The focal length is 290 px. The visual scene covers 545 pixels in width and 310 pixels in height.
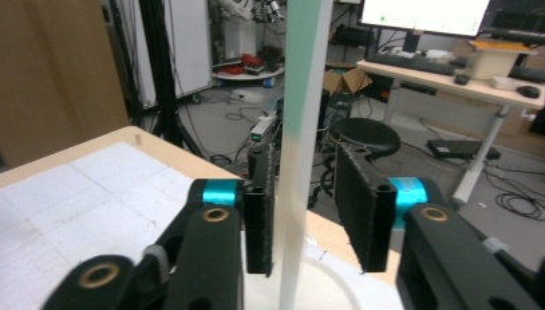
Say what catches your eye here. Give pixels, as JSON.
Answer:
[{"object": "green-and-pale stick", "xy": [300, 117]}]

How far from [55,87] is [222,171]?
1530mm

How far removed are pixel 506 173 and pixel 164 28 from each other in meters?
2.16

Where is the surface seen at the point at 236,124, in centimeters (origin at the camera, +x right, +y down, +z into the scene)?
(-28.7, -24.5, 232.2)

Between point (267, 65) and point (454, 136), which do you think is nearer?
point (454, 136)

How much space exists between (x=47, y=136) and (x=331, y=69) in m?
2.27

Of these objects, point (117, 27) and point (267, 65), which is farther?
point (267, 65)

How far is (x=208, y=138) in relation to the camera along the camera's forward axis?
2.12m

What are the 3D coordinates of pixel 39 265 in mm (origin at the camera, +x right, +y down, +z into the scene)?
(-350, 165, 437)

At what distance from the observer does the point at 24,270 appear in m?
0.43

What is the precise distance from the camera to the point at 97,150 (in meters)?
0.72

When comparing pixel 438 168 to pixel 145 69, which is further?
pixel 145 69

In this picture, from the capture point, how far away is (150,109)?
2.28m

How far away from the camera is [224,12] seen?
2.89 meters

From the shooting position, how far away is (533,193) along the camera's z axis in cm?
164.2

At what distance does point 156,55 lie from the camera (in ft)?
4.63

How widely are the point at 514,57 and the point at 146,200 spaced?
156.0 cm

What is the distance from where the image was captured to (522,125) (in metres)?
1.99
